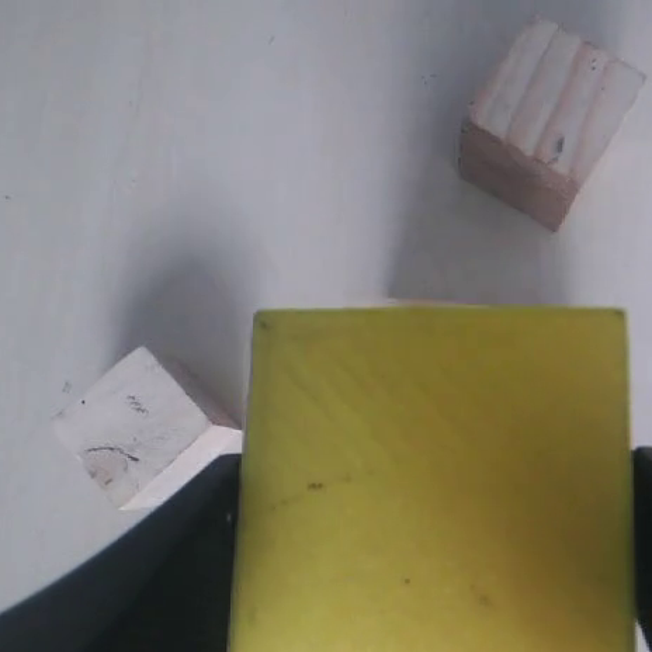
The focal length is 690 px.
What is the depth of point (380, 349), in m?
0.106
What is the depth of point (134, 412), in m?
0.237
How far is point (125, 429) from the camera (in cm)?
23.6
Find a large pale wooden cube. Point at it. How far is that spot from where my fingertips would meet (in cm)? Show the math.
Where the fingertips would meet: pixel (440, 503), depth: about 12.0 cm
Large pale wooden cube: pixel (550, 111), depth: about 25.1 cm
Ahead = object depth - fingertip depth = 25.1 - 12.0 = 13.1 cm
Right of the fingertips: about 4.1 cm
Down from the fingertips: about -10.5 cm
Straight-line distance = sqrt(ahead^2 + right^2 + down^2) = sqrt(13.1^2 + 4.1^2 + (-10.5)^2) = 17.3 cm
